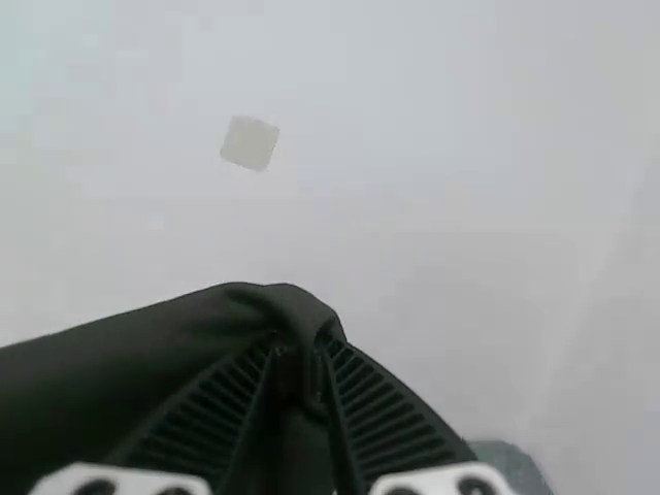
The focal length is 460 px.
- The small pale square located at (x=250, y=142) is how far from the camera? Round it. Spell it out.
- twenty-two inches
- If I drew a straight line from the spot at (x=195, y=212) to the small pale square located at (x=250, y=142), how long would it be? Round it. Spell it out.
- four inches
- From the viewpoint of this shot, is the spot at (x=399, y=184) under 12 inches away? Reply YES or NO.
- NO
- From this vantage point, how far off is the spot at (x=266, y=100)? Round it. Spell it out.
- twenty-one inches
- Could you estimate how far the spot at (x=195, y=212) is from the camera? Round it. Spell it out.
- twenty-two inches
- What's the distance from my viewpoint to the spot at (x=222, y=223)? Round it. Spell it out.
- twenty-three inches
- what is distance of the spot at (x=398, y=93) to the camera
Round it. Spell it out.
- twenty-two inches
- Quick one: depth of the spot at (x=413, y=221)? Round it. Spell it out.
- twenty-four inches
